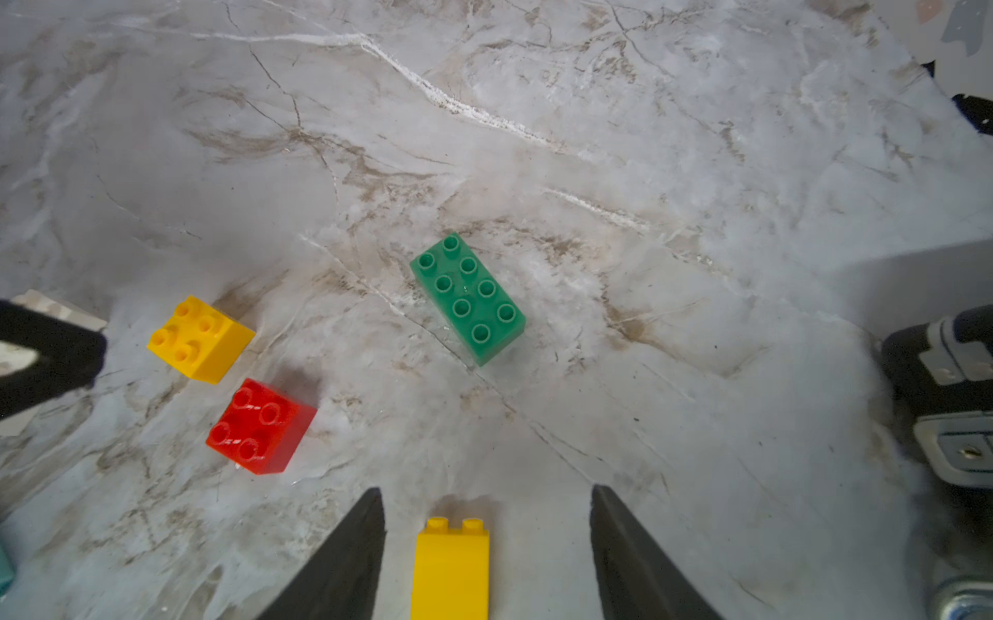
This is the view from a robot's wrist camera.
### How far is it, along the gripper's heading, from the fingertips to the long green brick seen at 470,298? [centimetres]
10.3 cm forward.

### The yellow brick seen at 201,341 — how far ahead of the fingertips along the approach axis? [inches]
3.5 in ahead.

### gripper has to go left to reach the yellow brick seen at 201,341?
yes

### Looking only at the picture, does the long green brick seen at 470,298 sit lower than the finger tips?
No.

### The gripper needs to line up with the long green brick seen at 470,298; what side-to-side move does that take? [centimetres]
From here, 1.1 cm to the left.

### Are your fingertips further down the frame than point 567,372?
Yes.

